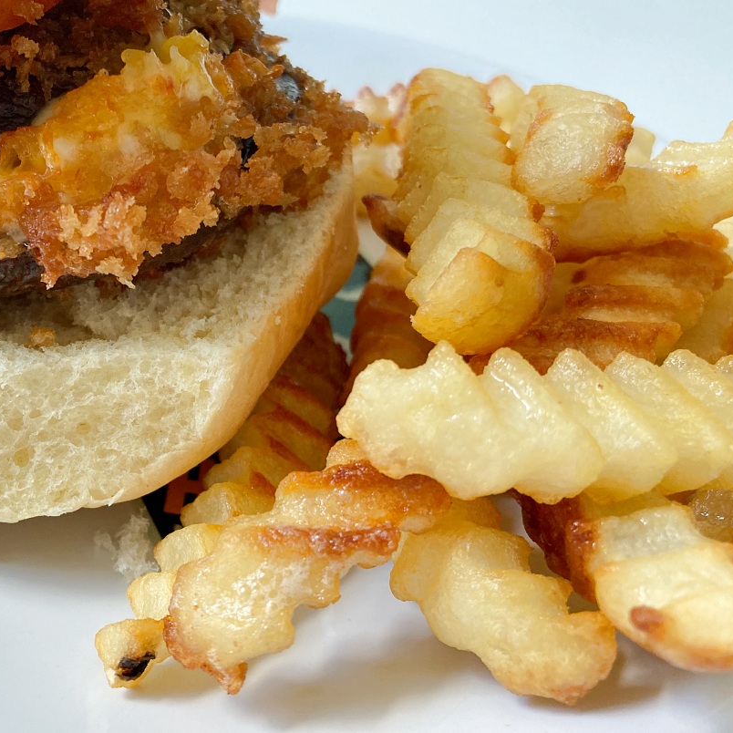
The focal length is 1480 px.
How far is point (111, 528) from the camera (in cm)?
20.3
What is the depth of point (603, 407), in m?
0.160
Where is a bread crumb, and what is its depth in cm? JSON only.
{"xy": [131, 546], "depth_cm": 19.9}
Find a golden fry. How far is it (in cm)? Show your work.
Pixel: (289, 562)
Endpoints: (170, 651), (425, 478)
Apparent span = √((425 - 170)² + (651 - 478)²) = 308 px
Real span ≈ 3.3 cm
Depth = focal length · real span / apparent span = 1480 · 3.3 / 308 = 15.9 cm
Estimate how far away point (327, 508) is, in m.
0.163
